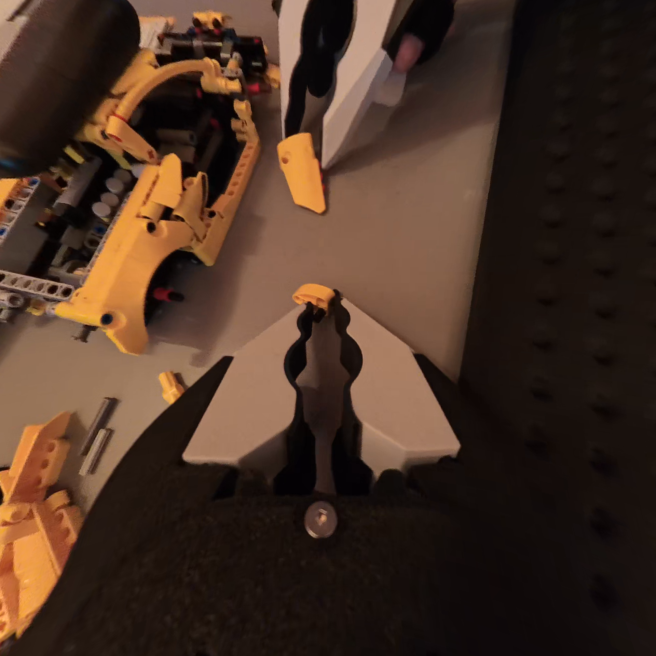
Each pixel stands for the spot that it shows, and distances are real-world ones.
The Euclidean distance from point 605,577 to point 231,38 measures 14.3 inches.
The camera is separated from point 231,38 by 8.1 inches.
The Euclidean distance from point 118,20 to point 610,160 measures 9.9 inches.
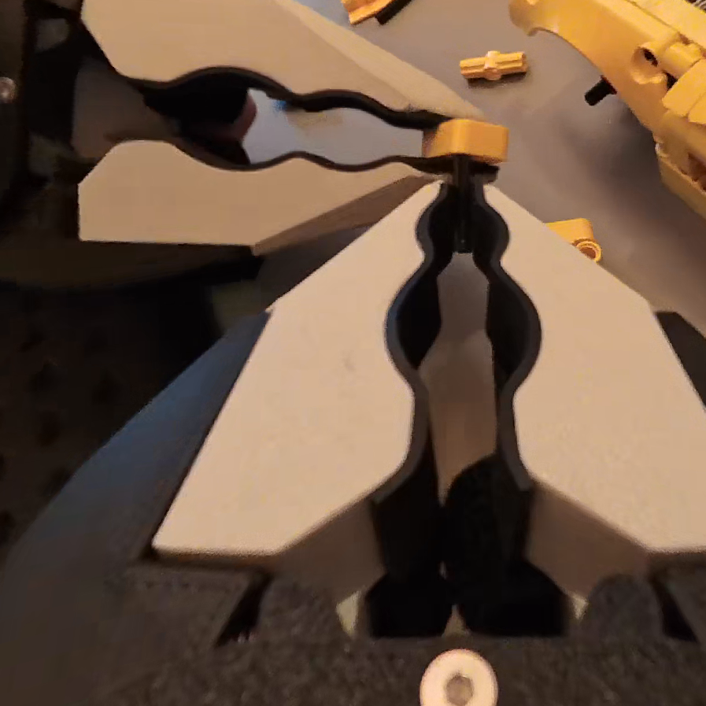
The Euclidean distance from point 519,101 to point 528,286 measures 5.6 inches.
The camera is separated from point 528,286 by 3.8 inches.
The Euclidean distance from point 361,79 to point 75,23 measures 2.7 inches.
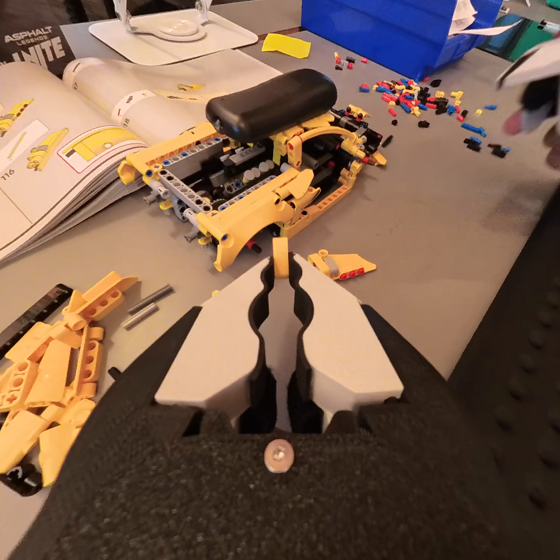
The Euclidean distance from point 235,375 to point 473,182 measures 13.7 inches.
The camera is separated from point 139,72 by 11.9 inches.
The Euclidean distance from point 444,358 to point 477,66 measures 24.1 inches.
